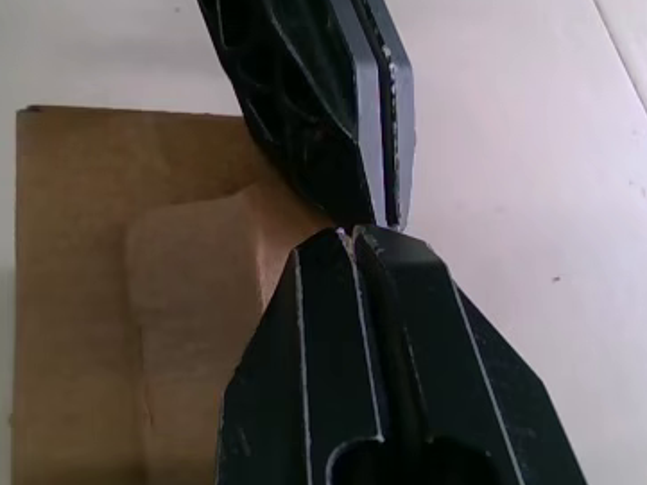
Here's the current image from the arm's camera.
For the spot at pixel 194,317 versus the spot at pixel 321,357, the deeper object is the spot at pixel 194,317.
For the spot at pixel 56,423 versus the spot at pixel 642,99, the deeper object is the spot at pixel 642,99.
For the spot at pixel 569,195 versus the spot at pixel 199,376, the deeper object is the spot at pixel 569,195.
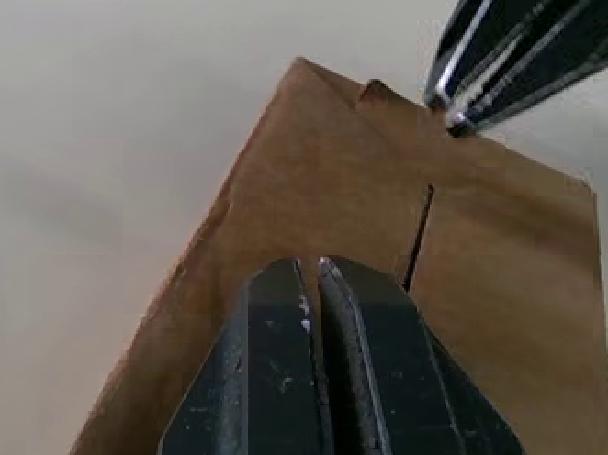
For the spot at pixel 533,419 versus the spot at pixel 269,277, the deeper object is the spot at pixel 533,419.
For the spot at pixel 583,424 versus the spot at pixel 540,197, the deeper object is the spot at pixel 540,197.
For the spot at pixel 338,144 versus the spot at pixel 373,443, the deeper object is the spot at pixel 338,144.
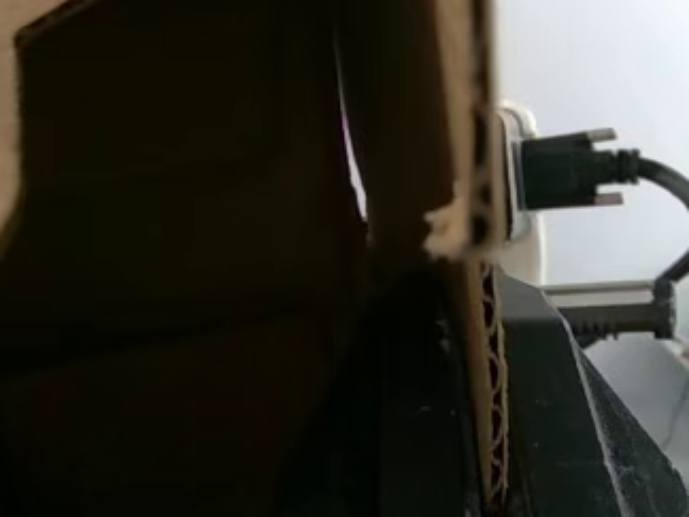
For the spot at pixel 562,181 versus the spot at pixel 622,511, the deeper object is the spot at pixel 562,181.
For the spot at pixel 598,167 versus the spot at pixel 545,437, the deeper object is the spot at pixel 598,167.
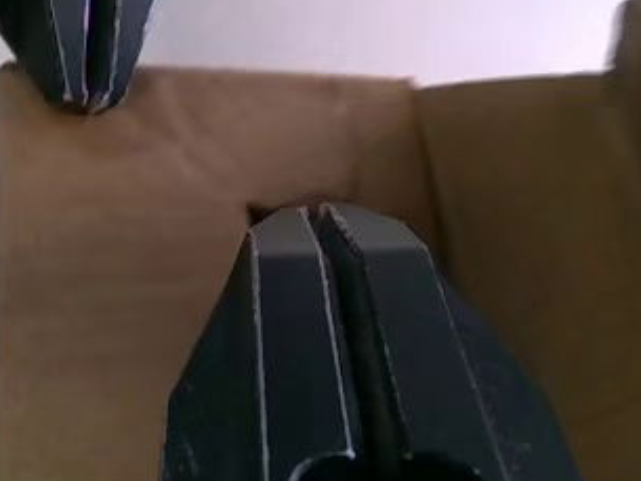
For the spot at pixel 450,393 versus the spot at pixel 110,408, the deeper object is the spot at pixel 110,408.
